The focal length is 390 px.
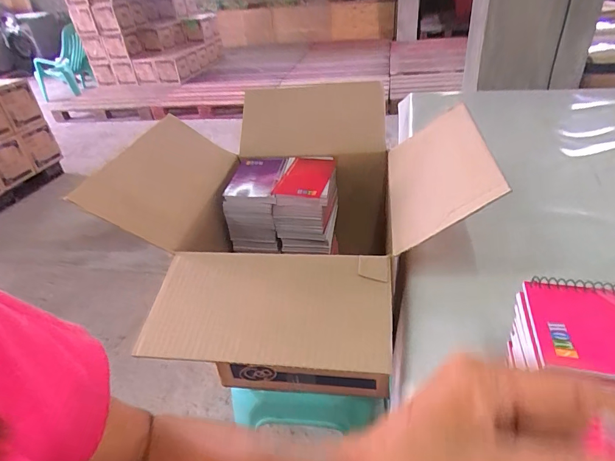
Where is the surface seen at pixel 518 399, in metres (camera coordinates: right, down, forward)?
(0.093, 0.074, 0.171)

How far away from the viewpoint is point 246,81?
2.731m

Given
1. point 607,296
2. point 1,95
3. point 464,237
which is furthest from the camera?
point 1,95

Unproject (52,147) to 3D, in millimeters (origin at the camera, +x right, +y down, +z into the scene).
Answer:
(-1449, -473, 2213)

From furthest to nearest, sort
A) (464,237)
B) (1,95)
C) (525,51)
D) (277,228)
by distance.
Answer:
(1,95), (525,51), (277,228), (464,237)

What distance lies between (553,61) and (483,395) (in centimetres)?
100.6

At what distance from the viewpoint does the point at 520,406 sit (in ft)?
0.560

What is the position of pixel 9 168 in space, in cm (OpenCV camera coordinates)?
(-152.1, -31.5, 198.6)

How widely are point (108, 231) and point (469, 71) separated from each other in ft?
5.781

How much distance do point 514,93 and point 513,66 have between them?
0.064 metres

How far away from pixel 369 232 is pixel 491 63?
53.3cm

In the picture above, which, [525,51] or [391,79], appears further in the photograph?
[391,79]

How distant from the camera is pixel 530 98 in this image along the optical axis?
91.9 cm

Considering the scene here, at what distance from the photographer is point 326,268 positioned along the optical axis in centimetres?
44.3

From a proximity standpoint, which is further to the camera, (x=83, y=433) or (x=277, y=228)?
(x=277, y=228)

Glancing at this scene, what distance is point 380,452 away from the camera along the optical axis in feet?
0.636

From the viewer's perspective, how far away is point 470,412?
177 mm

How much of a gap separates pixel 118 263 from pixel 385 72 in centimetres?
191.8

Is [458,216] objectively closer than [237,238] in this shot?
Yes

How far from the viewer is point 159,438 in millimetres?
298

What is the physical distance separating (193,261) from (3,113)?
2.104m

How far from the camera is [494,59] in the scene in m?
0.921

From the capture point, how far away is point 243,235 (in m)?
0.643
